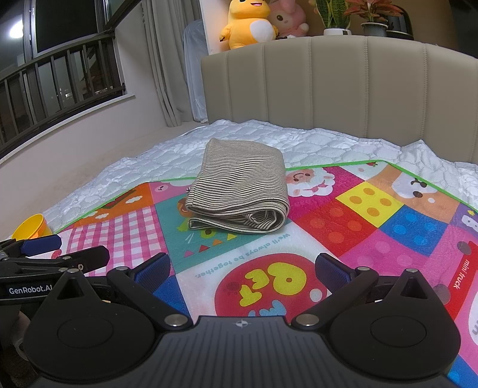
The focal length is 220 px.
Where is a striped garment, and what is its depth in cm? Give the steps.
Pixel: (238, 192)
Edges: (192, 183), (286, 189)
Size in pixels = sqrt((286 - 192)**2 + (189 - 183)**2) = 94 px
Actual size ~ 14.6 cm
Distance = focal length * actual size / size in pixels = 220 * 14.6 / 94 = 34.2 cm
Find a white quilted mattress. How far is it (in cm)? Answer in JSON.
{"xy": [176, 158], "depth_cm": 65.5}
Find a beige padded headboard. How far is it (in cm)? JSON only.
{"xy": [395, 90], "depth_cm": 45.6}
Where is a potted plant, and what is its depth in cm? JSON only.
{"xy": [339, 26], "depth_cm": 67.3}
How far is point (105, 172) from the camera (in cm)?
64.4
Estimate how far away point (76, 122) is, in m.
1.156
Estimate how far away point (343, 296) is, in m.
0.065
